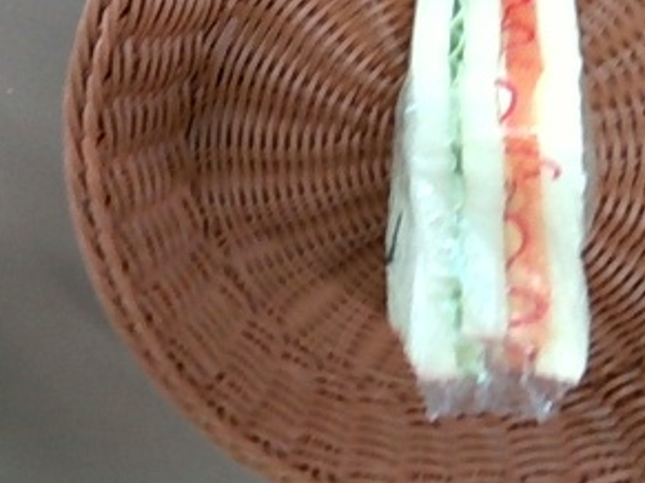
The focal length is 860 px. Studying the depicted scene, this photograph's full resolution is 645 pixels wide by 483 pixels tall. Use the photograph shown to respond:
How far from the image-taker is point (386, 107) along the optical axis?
328 mm

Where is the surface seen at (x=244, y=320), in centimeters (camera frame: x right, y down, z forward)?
(-3.4, 3.3, 36.3)

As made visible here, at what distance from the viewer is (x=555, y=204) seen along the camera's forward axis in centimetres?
25.3

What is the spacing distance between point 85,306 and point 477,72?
0.213 metres

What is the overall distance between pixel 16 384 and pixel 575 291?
277 mm

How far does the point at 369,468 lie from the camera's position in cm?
35.1

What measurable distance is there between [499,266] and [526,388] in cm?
3.4

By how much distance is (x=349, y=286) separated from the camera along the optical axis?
1.173 feet

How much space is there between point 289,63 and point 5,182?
143mm

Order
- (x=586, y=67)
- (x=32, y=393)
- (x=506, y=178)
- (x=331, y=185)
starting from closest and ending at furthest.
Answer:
(x=506, y=178) → (x=586, y=67) → (x=331, y=185) → (x=32, y=393)

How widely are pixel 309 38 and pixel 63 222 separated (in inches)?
5.52

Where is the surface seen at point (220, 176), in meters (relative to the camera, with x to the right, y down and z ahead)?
(-0.042, -0.027, 0.350)

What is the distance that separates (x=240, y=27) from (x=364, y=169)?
0.238 feet

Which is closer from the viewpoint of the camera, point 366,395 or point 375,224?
point 375,224

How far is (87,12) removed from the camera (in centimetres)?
29.2

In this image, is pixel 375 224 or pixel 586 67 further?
pixel 375 224

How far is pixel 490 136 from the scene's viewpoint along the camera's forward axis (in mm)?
261

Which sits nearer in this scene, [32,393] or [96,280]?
[96,280]

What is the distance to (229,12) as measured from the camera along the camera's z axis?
0.329 m

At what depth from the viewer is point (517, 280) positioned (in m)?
0.243

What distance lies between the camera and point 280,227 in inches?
13.88

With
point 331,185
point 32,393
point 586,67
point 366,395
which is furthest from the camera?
point 32,393

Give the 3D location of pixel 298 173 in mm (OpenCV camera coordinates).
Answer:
(-11, -27, 345)
